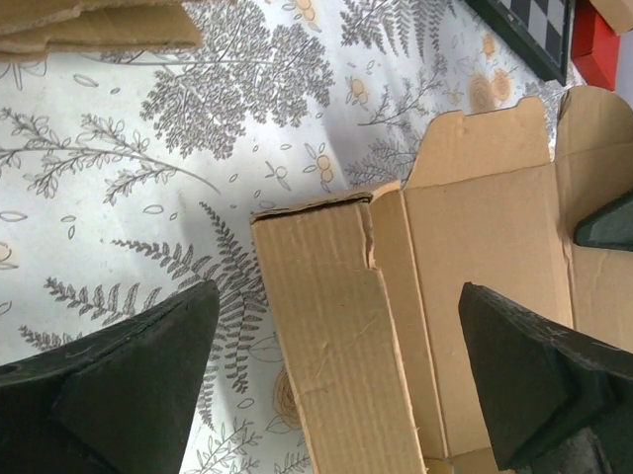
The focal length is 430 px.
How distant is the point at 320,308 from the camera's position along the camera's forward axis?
167 millimetres

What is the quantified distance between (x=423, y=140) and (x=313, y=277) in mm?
104

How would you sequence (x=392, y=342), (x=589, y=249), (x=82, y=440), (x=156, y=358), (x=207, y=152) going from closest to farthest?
(x=82, y=440) → (x=156, y=358) → (x=392, y=342) → (x=207, y=152) → (x=589, y=249)

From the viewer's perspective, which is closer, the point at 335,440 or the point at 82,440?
the point at 82,440

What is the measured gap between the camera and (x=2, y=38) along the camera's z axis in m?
0.134

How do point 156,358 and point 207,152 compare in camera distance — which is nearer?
point 156,358

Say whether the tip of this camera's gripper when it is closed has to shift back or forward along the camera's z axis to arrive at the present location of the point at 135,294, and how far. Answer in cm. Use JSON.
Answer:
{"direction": "forward", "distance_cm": 4.5}

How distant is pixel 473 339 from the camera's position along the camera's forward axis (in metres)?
0.133

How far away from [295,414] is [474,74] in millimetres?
311

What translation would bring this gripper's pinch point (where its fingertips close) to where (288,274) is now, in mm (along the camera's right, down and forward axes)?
(-19, -6, 18)

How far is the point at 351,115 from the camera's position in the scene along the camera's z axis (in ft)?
0.901

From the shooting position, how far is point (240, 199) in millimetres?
226

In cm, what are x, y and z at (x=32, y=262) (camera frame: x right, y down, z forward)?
(-11.0, 1.0, 17.1)

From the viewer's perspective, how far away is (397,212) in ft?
0.786

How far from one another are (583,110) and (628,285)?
0.348 ft

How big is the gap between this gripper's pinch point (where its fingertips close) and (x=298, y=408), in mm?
62

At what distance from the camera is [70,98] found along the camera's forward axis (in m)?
0.181

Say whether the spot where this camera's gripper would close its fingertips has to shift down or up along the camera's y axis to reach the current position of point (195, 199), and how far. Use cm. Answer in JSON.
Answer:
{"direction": "up", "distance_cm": 3.8}

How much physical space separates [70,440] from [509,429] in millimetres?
95

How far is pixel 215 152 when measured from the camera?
0.715ft

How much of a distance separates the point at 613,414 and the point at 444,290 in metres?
0.189

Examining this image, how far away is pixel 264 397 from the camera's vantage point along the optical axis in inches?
9.08

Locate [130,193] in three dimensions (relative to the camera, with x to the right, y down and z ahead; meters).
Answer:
(-0.082, -0.019, 0.193)

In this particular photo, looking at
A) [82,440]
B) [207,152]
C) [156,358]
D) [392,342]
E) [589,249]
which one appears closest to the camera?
[82,440]

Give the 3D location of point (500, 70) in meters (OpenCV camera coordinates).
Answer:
(0.176, -0.158, 0.392)

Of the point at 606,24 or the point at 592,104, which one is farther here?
the point at 606,24

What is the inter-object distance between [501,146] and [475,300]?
12.8 cm
